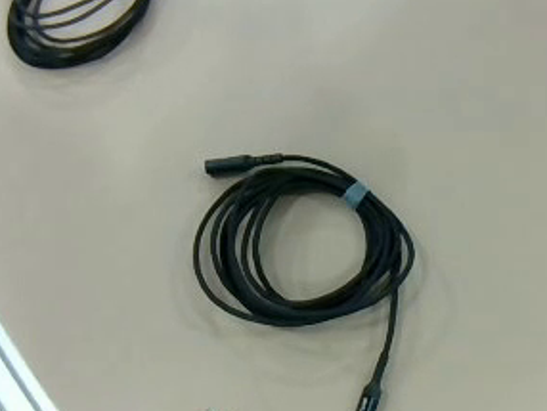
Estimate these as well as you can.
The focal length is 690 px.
**Question:** how about the surface at column 228, row 302, is it farther than 200 millimeters from the camera
(yes/no)
**Answer:** yes

**Question:** What is the Euclidean distance between the surface at column 249, row 46 and the surface at column 477, row 314?
**Answer:** 281 millimeters

**Question:** Depth estimate for the surface at column 287, row 396, please.
**Answer:** 445 millimeters

**Question:** How far from the camera would you say the surface at column 477, row 314 is?
**Answer:** 459 millimeters

